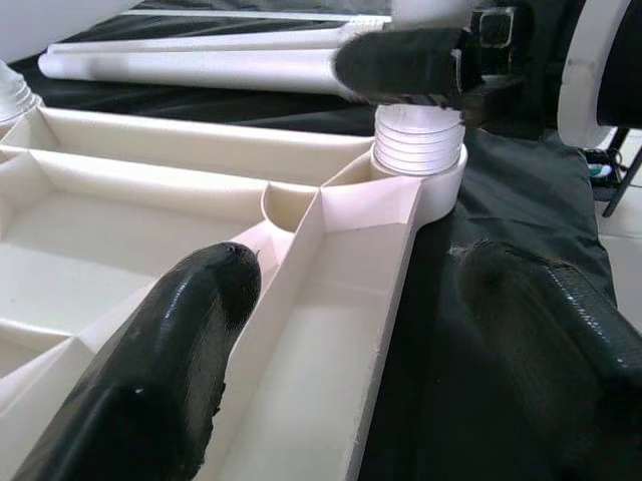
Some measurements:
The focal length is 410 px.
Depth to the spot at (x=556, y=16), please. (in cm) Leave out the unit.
11.9
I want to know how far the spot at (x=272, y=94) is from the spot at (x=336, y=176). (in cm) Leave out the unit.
17.1
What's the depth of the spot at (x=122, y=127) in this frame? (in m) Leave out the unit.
0.277
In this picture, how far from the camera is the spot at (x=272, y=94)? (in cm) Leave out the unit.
35.4
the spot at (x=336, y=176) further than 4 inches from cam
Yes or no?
yes
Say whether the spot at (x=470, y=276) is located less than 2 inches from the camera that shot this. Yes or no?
no
